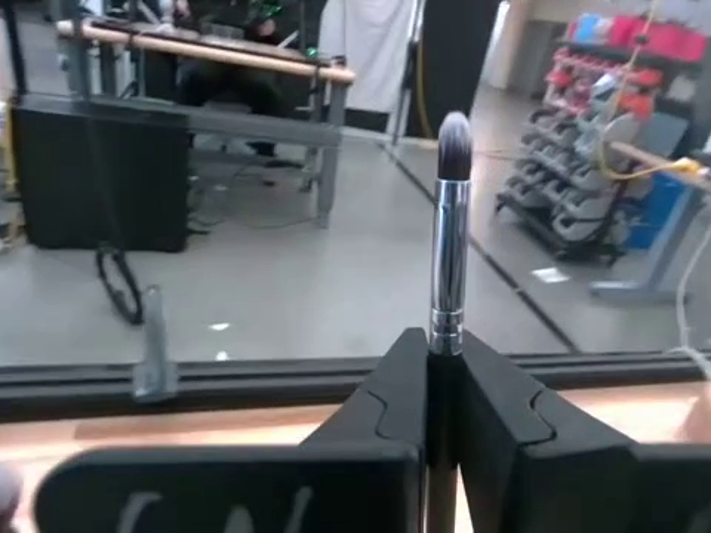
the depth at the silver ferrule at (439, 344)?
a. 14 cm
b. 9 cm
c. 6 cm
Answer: b.
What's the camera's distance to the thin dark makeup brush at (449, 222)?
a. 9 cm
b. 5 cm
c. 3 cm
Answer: a.
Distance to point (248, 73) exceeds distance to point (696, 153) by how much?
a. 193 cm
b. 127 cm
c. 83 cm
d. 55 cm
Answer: d.
